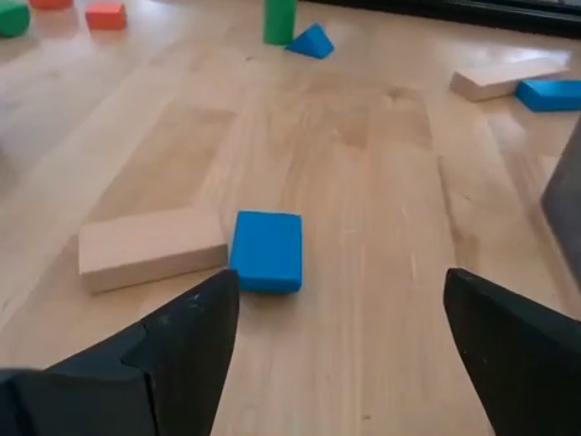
Input: Point to a blue block, then give the depth in m.
Output: [268, 250], 0.166 m
Input: The tan wooden bar @ [152, 248], left or right of the fingertips, and how much?
Output: Left by 0.074 m
